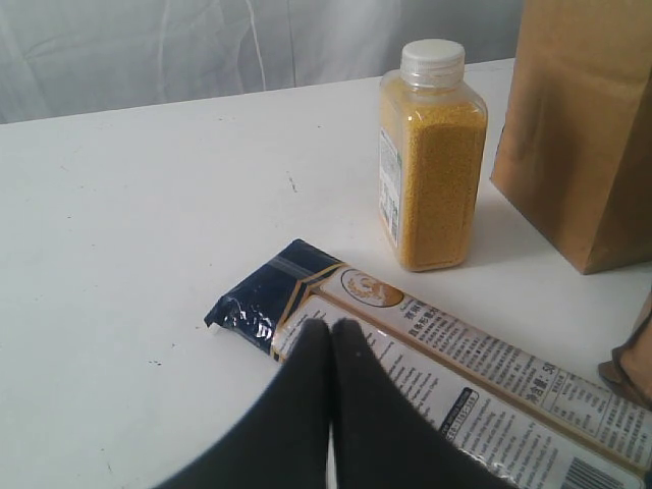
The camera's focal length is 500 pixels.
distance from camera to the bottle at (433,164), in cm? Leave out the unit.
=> 32.0
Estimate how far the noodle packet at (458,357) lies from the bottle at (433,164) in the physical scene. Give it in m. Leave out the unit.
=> 0.120
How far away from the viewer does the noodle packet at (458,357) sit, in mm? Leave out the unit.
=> 272
